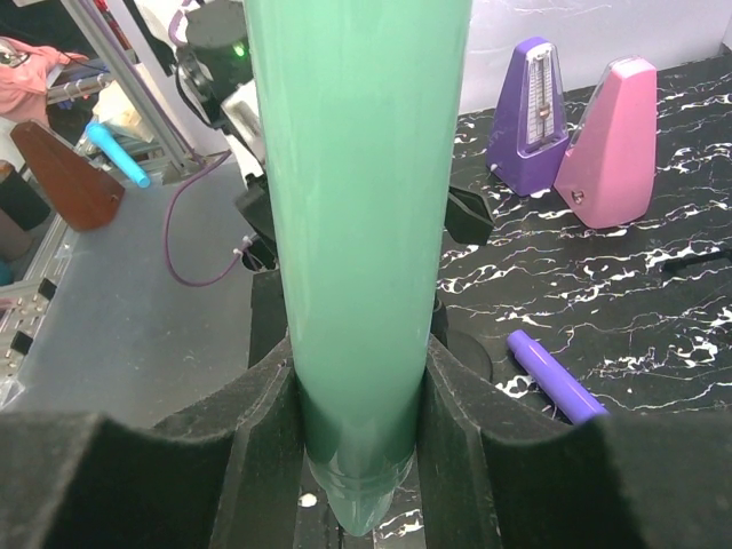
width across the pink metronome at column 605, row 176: 0.10 metres
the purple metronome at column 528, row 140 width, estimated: 0.10 metres
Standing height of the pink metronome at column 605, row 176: 0.20 metres
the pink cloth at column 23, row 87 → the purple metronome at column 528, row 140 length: 1.24 metres
